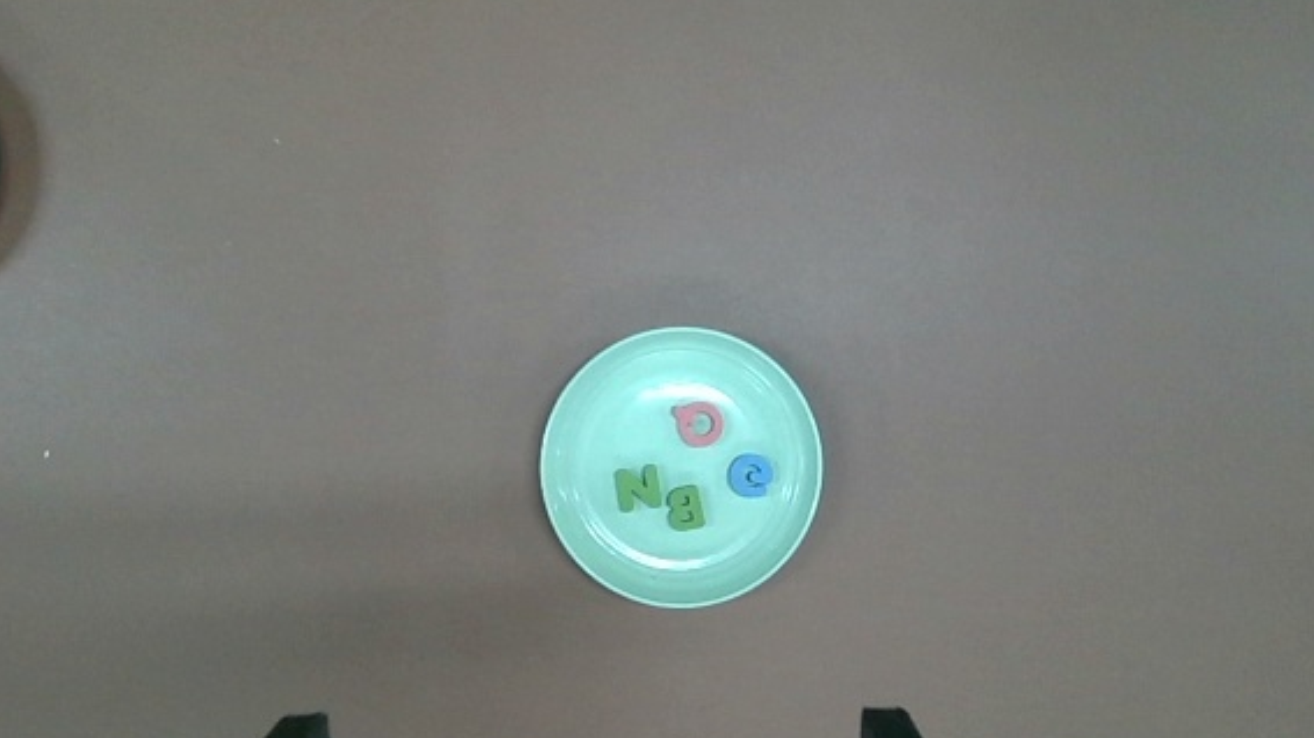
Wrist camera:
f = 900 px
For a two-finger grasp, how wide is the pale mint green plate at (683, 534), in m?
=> My estimate is 0.197 m.
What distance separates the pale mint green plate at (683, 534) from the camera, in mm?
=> I'd say 649 mm.
